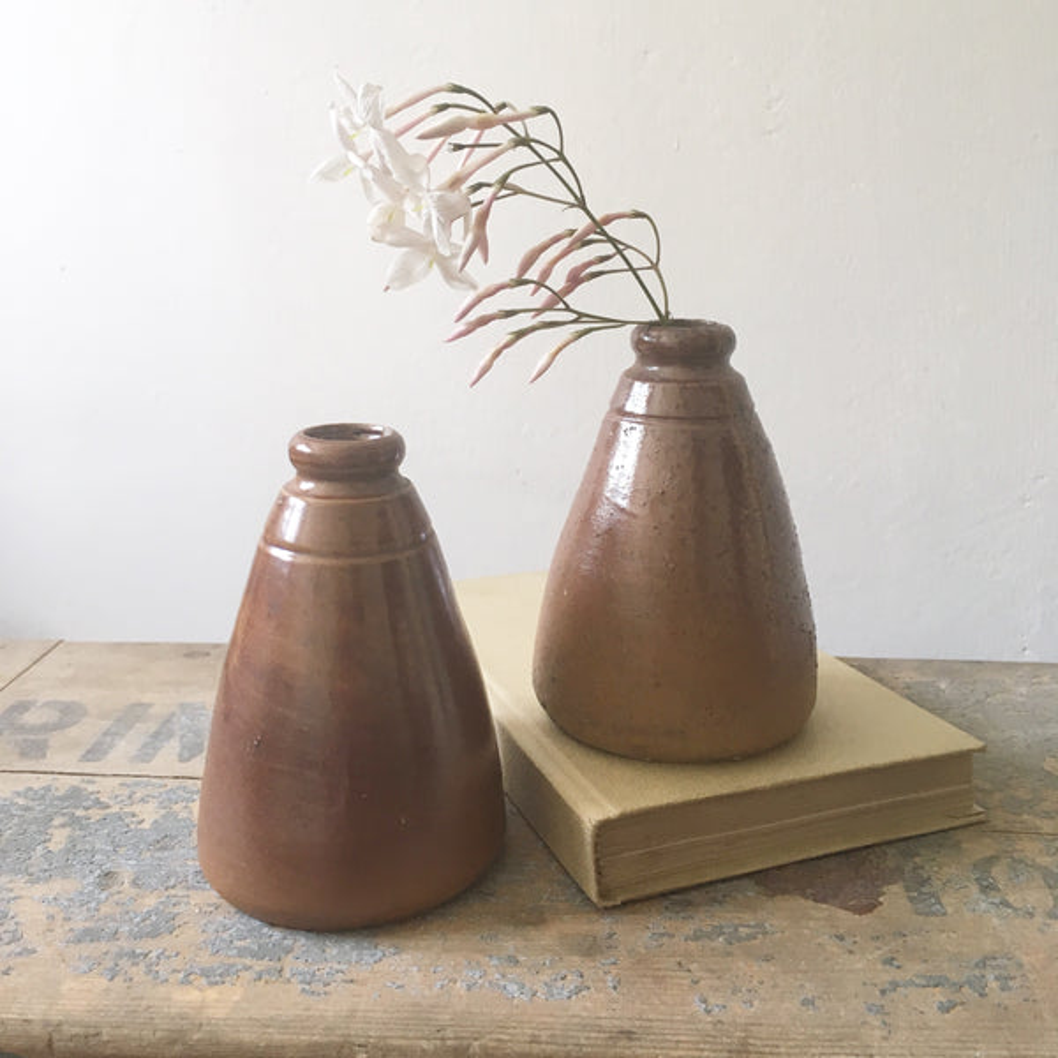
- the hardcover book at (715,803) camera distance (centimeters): 56
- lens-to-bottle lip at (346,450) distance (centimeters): 52
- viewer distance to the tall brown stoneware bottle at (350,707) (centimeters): 52
